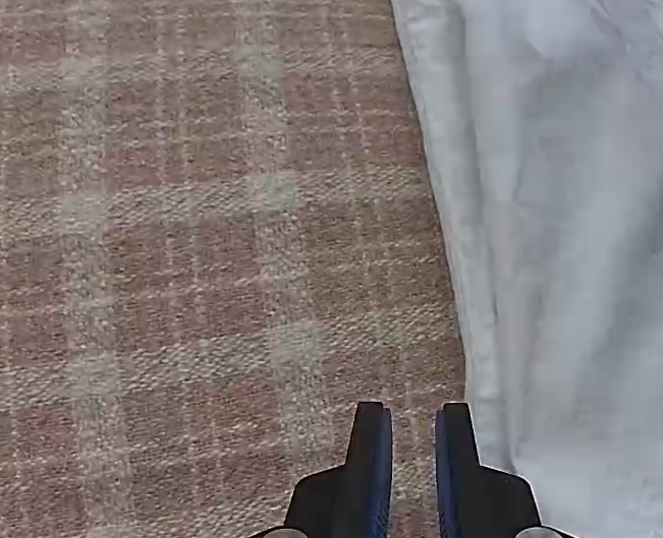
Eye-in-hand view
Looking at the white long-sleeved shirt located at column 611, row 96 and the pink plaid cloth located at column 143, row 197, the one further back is the white long-sleeved shirt.
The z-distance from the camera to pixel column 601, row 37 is 20 centimeters.
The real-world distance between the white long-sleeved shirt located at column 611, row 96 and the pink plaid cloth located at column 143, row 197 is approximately 16 centimeters.
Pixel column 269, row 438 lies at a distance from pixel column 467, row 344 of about 6 centimeters.
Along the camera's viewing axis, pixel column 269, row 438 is 14 centimeters out.
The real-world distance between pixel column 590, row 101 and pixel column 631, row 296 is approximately 7 centimeters.
